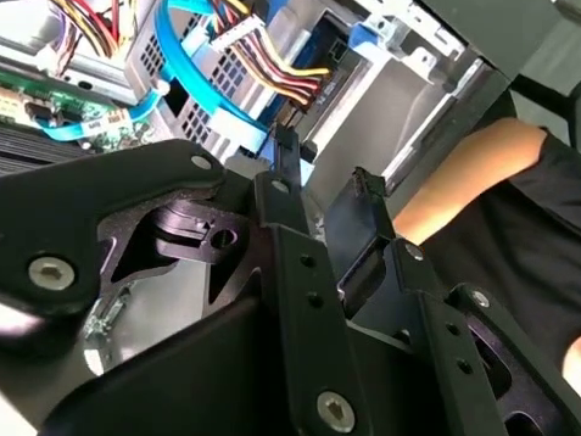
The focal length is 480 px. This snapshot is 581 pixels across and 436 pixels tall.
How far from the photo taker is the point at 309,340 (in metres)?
0.07

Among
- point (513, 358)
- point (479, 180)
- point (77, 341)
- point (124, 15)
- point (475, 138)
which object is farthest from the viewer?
point (475, 138)

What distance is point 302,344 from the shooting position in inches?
2.86

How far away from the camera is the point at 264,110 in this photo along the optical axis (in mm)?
213

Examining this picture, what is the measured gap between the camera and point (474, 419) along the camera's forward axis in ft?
0.24

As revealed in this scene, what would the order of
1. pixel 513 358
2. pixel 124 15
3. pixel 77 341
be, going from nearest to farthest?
pixel 77 341 → pixel 513 358 → pixel 124 15

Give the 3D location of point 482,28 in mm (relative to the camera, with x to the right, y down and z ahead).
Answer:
(82, -81, 203)

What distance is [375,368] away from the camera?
84 mm

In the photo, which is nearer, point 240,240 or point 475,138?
point 240,240

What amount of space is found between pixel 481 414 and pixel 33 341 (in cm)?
6.7

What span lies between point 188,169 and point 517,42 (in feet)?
0.61

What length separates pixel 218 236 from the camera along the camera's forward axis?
0.11 m

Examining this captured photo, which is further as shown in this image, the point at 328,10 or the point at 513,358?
the point at 328,10

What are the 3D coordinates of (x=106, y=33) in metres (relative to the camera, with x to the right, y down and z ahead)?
(-0.086, -0.087, 0.223)

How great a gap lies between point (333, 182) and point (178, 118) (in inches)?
4.01

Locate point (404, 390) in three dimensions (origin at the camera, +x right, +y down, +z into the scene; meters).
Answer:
(0.019, 0.029, 0.083)

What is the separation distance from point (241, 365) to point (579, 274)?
0.71 m

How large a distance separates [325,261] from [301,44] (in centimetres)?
12.9

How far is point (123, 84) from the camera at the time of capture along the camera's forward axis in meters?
0.32

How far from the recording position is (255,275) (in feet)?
0.31

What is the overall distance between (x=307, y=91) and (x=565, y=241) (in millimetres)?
617

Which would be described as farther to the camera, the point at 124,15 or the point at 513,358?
the point at 124,15

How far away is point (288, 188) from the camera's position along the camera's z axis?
12.1 cm
